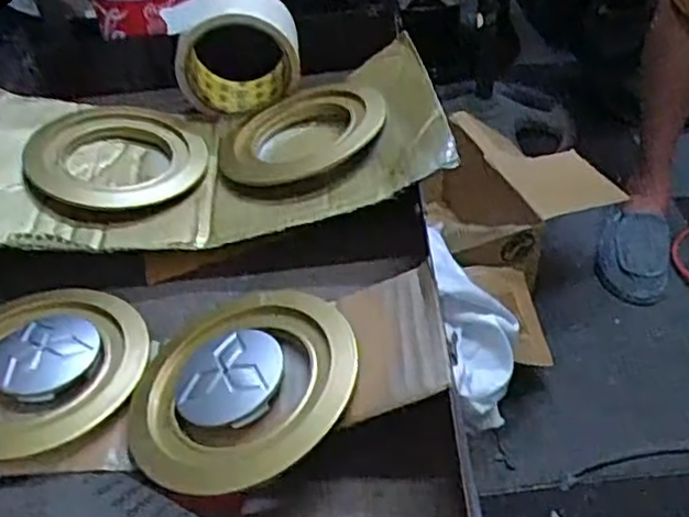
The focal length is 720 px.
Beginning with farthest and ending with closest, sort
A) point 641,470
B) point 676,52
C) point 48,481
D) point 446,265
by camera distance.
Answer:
point 676,52, point 641,470, point 446,265, point 48,481

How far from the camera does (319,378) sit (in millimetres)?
351

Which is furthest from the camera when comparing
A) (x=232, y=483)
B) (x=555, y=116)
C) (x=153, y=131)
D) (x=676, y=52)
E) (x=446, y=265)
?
(x=555, y=116)

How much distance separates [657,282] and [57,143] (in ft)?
3.530

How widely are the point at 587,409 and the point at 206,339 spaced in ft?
2.773

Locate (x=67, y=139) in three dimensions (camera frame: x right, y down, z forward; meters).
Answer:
(-0.193, -0.083, 0.503)

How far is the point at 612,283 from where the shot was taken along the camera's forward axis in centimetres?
125.0

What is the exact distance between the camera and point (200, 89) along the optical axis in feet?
1.847

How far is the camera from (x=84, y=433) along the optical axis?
1.204 feet

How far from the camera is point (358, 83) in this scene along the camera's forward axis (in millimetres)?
522

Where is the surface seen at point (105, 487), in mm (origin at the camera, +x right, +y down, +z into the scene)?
(-114, 109, 344)

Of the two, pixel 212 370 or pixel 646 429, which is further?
pixel 646 429

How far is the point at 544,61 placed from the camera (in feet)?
6.050

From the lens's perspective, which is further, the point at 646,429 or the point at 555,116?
the point at 555,116

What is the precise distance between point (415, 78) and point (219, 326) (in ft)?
0.742

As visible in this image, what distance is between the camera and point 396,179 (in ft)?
1.428

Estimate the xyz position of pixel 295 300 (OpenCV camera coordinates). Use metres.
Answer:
(-0.027, 0.023, 0.392)

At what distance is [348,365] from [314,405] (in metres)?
0.025

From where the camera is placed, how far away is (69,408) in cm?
37.7

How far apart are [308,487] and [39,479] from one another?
13.1cm

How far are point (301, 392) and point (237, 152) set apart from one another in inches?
8.09

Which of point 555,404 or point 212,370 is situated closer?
point 212,370

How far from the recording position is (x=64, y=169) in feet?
1.543
